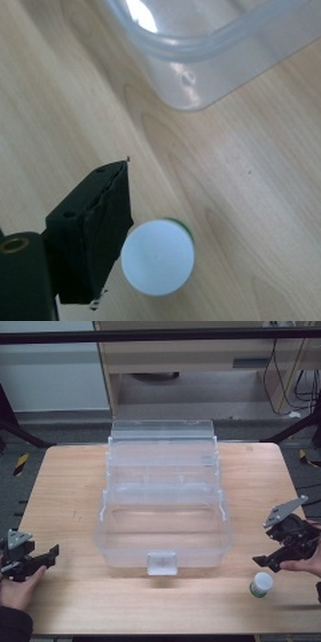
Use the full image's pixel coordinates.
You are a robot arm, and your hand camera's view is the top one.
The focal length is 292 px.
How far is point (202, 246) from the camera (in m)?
0.210
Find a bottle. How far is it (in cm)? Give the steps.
Pixel: (158, 256)
Edges: (157, 220), (157, 296)
Size in pixels = 296 − 220 = 76 px
Physical size ≈ 4.0 cm
Distance from the camera = focal length × physical size / size in pixels = 292 × 4.0 / 76 = 15.4 cm
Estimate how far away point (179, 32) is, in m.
0.239
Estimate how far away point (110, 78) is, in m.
0.231
